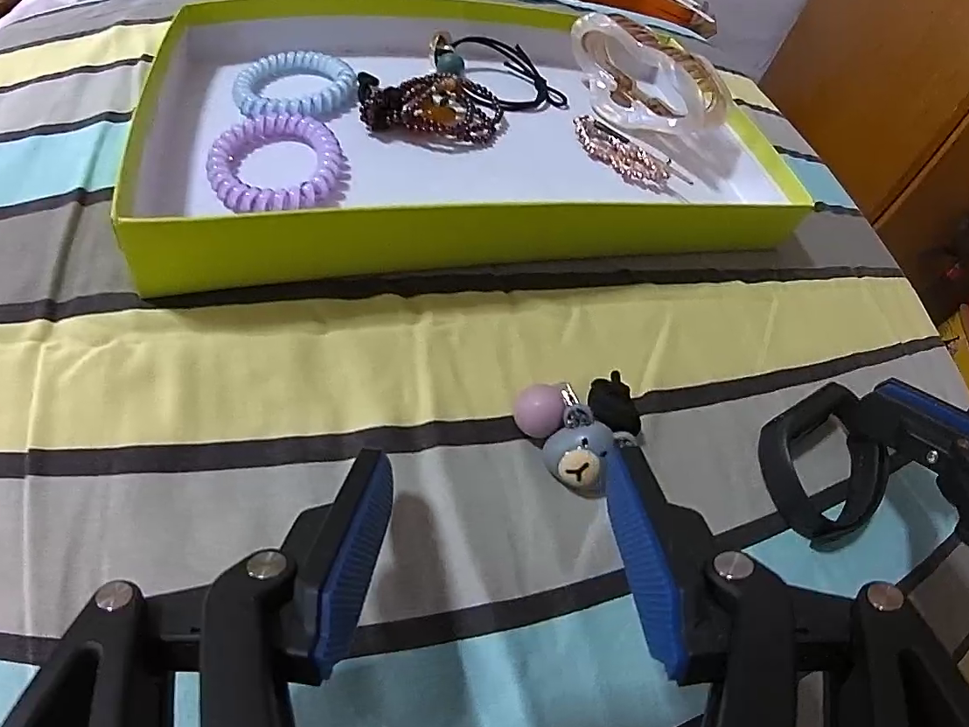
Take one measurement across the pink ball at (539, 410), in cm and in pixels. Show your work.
Actual span ≈ 1.5 cm
Edge pixels: (539, 384), (539, 438)
Span in pixels = 438 − 384 = 54 px
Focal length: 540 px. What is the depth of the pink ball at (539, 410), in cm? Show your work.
Depth = focal length × actual span ÷ span in pixels = 540 × 1.5 ÷ 54 = 15.0 cm
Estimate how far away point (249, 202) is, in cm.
16.2
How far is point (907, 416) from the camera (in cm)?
15.2
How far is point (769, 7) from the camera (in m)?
1.12
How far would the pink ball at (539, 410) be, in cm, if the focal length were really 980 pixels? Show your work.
Depth = focal length × actual span ÷ span in pixels = 980 × 1.5 ÷ 54 = 27.2 cm
